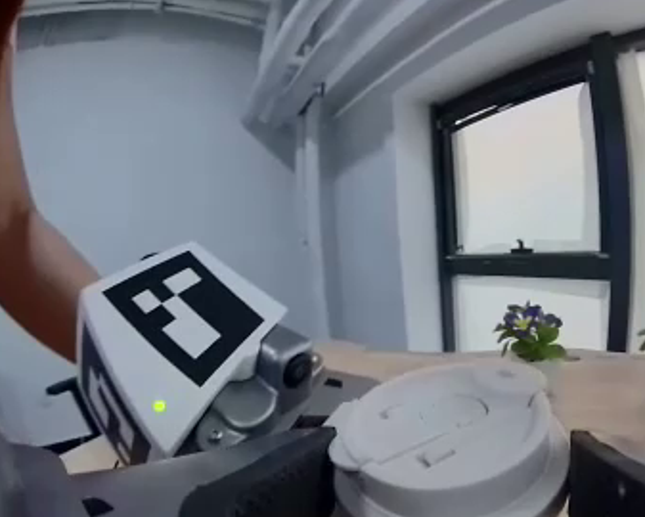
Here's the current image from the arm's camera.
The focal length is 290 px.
Along the optical axis, point (341, 236) is offset behind point (466, 357) by 55.7 in.
Along the optical axis, point (450, 165) is offset behind point (565, 244) by 20.4 in.
Along the optical axis, point (490, 58) is offset behind point (640, 408) by 29.6 in.
Along the camera's viewing axis, point (431, 198) is 56.5 in out.
Measured in 3D, the distance from point (450, 165) to point (640, 408) is 55.4 in.
Point (490, 58) and point (341, 236) sit about 52.8 in from each other.
A straight line from point (466, 357) to point (431, 198) would be 41.8 in long.
